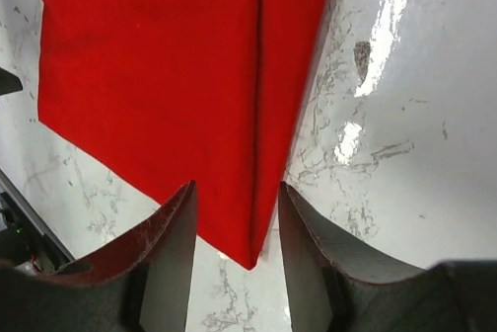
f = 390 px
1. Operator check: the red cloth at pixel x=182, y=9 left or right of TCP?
Left.
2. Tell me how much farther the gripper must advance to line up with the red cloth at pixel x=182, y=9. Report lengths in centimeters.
9.7cm.
